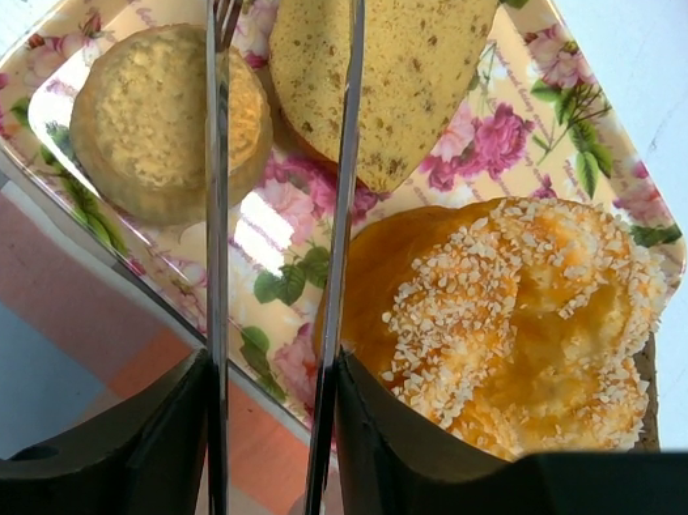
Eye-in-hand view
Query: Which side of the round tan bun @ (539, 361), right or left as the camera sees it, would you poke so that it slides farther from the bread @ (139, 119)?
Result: left
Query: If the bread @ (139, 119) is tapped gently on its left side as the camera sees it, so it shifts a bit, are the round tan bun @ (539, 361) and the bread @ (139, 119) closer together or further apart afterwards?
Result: closer together
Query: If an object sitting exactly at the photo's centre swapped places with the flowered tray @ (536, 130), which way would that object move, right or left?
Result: right
